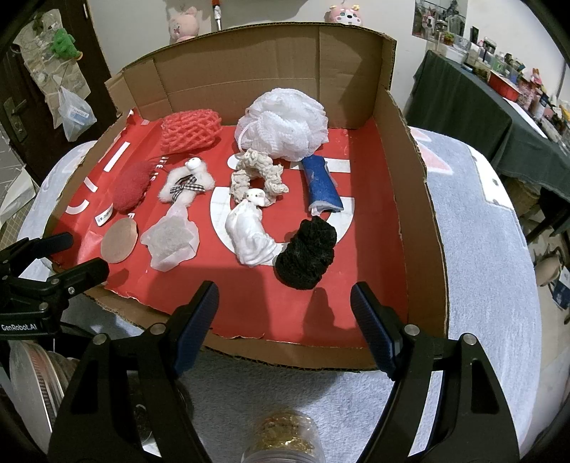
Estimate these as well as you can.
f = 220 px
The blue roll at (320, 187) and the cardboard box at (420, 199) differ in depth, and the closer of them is the cardboard box.
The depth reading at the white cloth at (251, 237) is 0.162 m.
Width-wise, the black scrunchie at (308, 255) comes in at 0.032 m.
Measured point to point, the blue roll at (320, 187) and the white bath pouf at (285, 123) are 0.068 m apart.
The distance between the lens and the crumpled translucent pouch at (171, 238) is 0.166 m.
